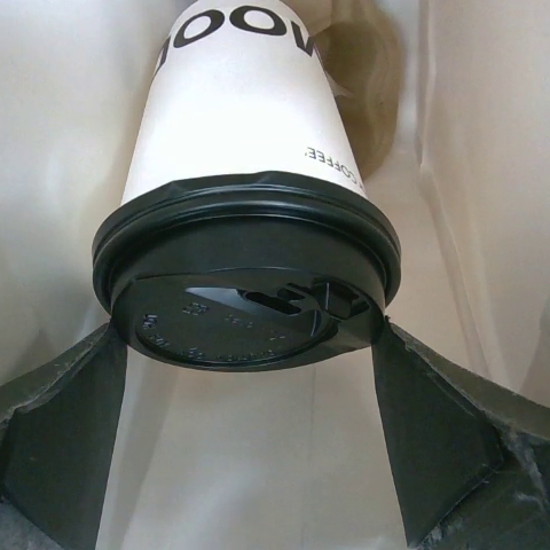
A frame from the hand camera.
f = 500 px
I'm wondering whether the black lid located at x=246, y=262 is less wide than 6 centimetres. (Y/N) N
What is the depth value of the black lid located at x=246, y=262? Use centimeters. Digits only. 11.6
